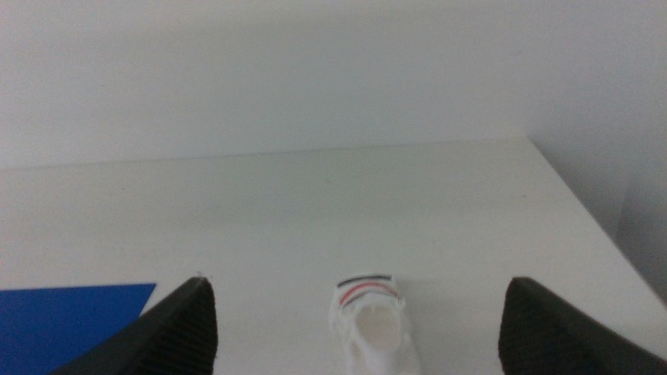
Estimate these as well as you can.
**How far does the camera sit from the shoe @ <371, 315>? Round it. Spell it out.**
Twelve inches

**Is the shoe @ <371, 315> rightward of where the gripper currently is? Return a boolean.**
True

